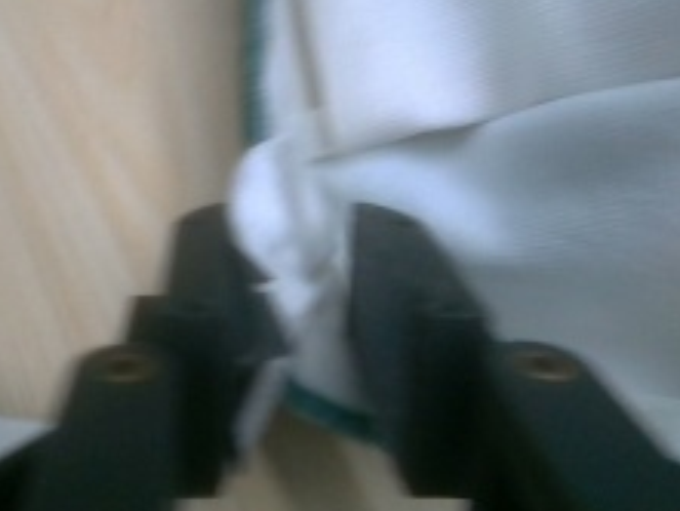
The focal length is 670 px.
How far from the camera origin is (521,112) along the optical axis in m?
0.098

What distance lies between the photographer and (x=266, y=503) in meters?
0.112

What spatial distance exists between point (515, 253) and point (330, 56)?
0.042 metres

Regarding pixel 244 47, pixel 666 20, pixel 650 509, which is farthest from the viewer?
pixel 244 47

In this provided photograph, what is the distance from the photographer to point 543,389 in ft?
0.228

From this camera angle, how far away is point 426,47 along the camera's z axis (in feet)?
0.334

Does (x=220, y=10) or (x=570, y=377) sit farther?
(x=220, y=10)

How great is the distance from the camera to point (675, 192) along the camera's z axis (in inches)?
3.75

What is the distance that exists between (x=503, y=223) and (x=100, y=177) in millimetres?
74

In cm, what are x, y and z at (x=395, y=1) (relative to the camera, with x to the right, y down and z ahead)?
(0.8, -4.0, 10.5)

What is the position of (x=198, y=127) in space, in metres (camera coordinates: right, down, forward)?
(-0.028, -0.025, 0.129)

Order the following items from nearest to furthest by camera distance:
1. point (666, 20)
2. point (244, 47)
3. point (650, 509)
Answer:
1. point (650, 509)
2. point (666, 20)
3. point (244, 47)

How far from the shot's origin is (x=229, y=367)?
0.075 metres

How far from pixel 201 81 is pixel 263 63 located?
2.7 cm

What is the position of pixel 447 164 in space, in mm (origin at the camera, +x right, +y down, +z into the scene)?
(15, -14, 102)

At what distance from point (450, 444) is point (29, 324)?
3.13 inches

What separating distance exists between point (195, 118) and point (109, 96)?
0.018m

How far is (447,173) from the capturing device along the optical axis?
102 millimetres

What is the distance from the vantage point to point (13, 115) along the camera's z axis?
12.4 centimetres

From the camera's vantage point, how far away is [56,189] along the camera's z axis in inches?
4.83

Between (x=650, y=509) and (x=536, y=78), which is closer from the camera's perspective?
(x=650, y=509)

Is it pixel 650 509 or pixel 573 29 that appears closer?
pixel 650 509
